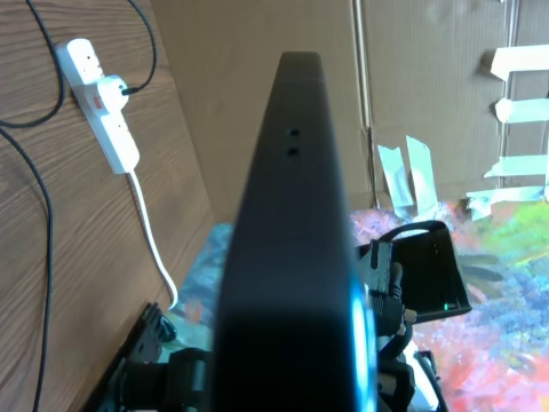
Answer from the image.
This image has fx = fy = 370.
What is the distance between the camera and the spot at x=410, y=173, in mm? 921 millimeters
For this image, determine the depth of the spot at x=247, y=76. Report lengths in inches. 34.1 inches
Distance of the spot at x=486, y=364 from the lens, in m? 1.198 meters
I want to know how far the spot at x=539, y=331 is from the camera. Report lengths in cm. 111.0 centimeters
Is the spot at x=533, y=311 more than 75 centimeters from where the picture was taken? yes
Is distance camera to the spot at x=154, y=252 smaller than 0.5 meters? no
